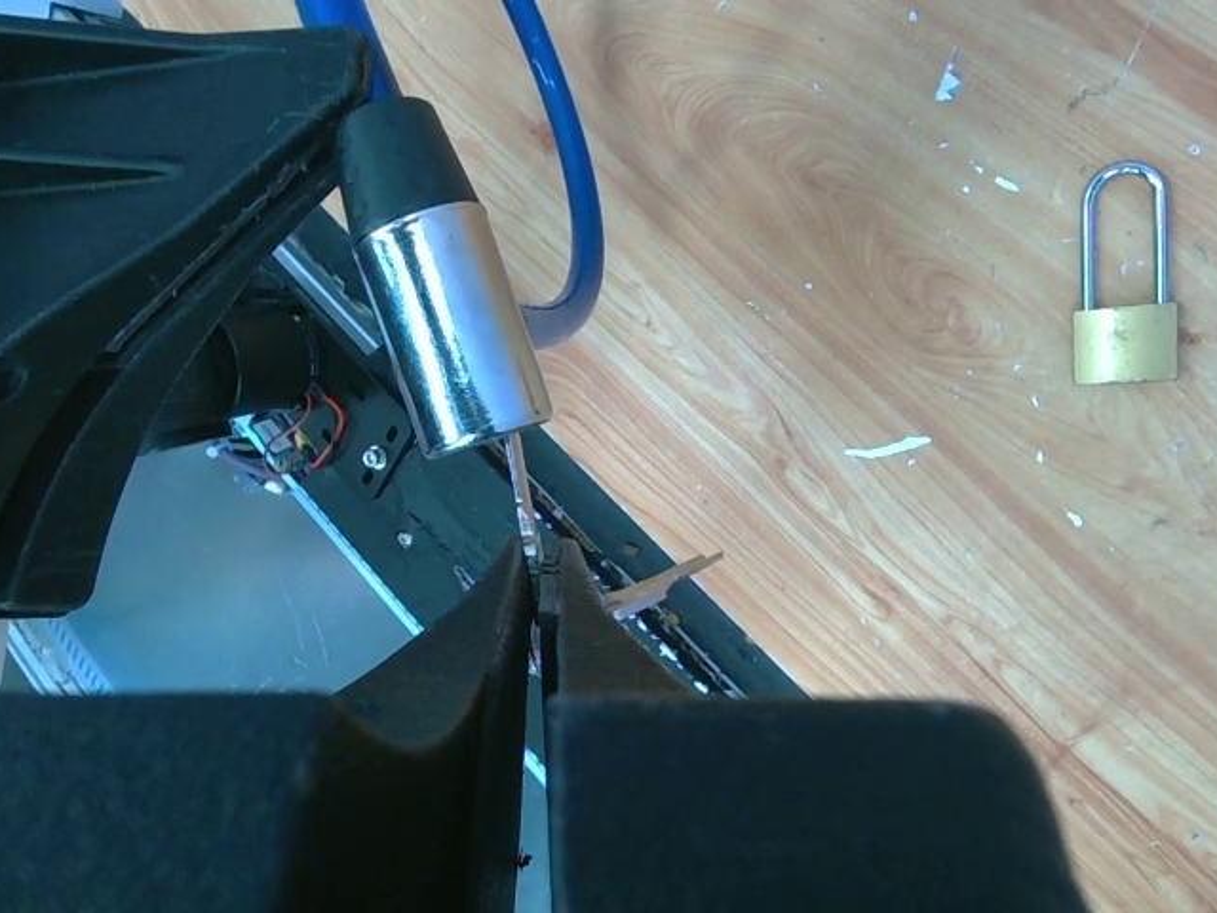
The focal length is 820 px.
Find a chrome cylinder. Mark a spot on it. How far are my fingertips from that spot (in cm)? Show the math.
Where the fingertips would meet: at (543, 559), depth ~ 14.9 cm
Chrome cylinder: at (474, 390), depth ~ 13.3 cm
Forward = object depth - fingertip depth = 13.3 - 14.9 = -1.6 cm
Right of the fingertips ~ -1.1 cm
Down from the fingertips ~ -2.9 cm
Distance = sqrt(forward**2 + right**2 + down**2) = sqrt((-1.6)**2 + (-1.1)**2 + (-2.9)**2) = 3.5 cm
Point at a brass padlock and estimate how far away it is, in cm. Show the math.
Location: (1124, 337)
Edges: (1125, 162), (1125, 381)
Size in the image = 381 - 162 = 219 px
True size ~ 7.3 cm
Depth = focal length * true size / size in the image = 820 * 7.3 / 219 = 27.3 cm
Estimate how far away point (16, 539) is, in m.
0.147
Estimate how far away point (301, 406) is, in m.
0.492
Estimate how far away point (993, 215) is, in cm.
29.6
